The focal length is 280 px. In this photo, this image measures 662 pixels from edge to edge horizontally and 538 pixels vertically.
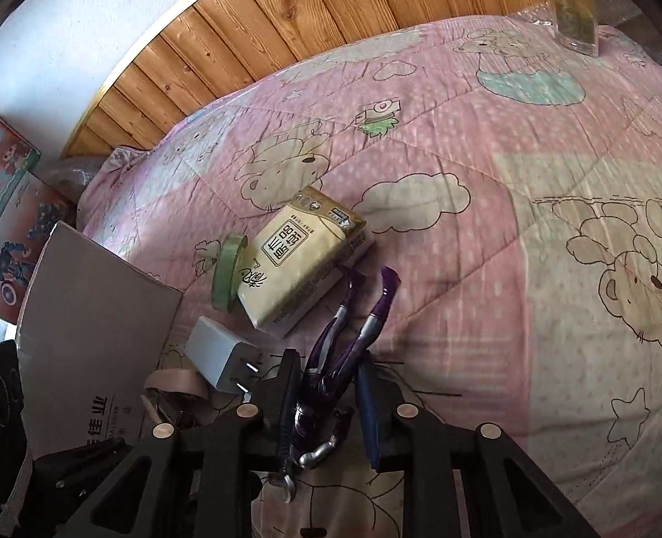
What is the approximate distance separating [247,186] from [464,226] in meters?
0.182

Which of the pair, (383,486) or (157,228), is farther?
(157,228)

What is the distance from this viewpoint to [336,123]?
8.80 inches

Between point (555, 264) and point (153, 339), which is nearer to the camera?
point (555, 264)

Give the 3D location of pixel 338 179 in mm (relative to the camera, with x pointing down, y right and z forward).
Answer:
(-62, 5, 186)

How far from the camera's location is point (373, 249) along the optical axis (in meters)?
0.147

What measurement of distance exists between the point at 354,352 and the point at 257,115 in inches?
12.92

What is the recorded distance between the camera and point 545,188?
4.61 inches

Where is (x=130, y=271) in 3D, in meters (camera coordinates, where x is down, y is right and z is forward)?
(-0.001, -0.144, 0.163)

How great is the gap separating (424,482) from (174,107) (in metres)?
0.674

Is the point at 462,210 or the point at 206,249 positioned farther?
the point at 206,249

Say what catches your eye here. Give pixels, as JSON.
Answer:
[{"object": "wooden headboard", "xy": [281, 34]}]

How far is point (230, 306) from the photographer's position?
150 mm

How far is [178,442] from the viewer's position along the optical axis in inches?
2.36

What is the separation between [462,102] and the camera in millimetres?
174

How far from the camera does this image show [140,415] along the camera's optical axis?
165 millimetres

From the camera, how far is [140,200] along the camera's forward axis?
39.6 centimetres

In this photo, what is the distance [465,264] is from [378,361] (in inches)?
2.41
